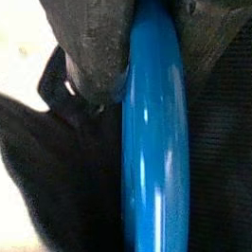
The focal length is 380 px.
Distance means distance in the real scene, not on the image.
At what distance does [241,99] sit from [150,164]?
4.7 centimetres

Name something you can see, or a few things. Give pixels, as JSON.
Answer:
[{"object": "blue hanger", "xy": [154, 164]}]

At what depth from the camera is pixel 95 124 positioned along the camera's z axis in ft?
0.328

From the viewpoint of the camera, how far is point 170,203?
66 millimetres

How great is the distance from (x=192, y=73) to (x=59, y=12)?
1.03 inches

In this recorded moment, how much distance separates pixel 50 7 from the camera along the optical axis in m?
0.066

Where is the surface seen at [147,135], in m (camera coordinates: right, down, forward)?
(0.004, 0.002, 0.063)

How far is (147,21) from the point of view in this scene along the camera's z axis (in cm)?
6.2

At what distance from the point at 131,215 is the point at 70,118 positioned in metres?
0.038

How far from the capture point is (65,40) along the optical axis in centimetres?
6.8

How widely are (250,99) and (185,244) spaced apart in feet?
0.155

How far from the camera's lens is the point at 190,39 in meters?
0.065

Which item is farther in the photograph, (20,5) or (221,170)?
(20,5)

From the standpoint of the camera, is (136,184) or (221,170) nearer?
(136,184)

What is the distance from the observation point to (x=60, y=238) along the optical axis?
7.6cm

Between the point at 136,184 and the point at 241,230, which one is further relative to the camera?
the point at 241,230

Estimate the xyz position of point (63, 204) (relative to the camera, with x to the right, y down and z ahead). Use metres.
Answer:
(-0.013, 0.017, 0.082)

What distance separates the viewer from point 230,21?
0.205 ft
